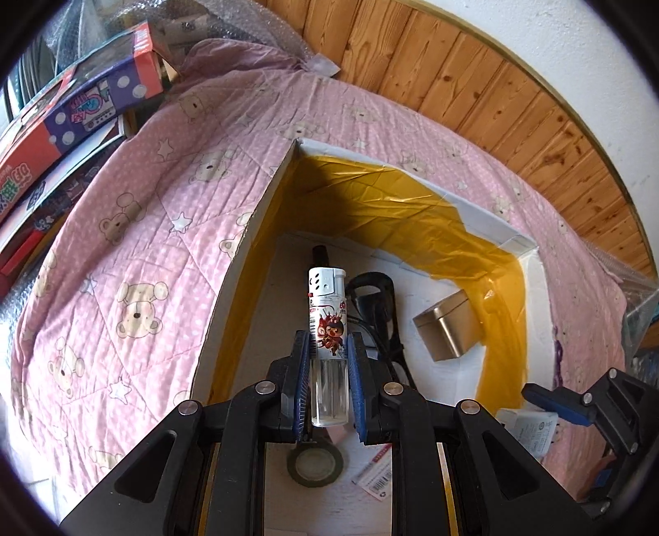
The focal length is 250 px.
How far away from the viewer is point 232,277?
0.379ft

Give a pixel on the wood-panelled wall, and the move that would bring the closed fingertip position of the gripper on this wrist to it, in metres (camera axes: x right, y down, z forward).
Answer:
(494, 95), offset (0.320, -0.372, 0.180)

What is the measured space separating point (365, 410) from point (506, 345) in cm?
19.0

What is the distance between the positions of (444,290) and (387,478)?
206mm

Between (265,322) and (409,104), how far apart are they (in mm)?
489

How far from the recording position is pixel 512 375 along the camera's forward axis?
0.162m

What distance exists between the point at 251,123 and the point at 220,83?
0.330 ft

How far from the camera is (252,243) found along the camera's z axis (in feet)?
0.442

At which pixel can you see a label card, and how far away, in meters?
(377,478), 0.167 meters

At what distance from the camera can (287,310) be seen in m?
0.221

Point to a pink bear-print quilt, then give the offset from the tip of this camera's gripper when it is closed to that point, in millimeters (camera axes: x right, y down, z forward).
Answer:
(136,248), offset (-199, -62, 82)

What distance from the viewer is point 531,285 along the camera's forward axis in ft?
0.556

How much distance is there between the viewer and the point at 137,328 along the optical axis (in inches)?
7.33

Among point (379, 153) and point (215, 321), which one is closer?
point (215, 321)

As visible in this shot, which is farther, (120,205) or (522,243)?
(120,205)

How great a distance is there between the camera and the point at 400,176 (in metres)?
0.155

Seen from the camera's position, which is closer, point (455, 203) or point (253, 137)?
point (455, 203)

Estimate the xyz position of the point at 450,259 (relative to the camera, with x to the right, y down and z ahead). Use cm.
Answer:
(12.1, -1.4, 22.7)

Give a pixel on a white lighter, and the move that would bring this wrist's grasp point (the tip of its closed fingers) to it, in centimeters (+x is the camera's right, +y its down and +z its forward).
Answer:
[328, 322], offset (0.1, -1.1, -0.9)

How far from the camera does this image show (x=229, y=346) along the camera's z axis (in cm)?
14.1

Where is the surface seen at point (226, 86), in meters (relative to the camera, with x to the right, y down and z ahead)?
(-0.155, -0.289, 0.293)
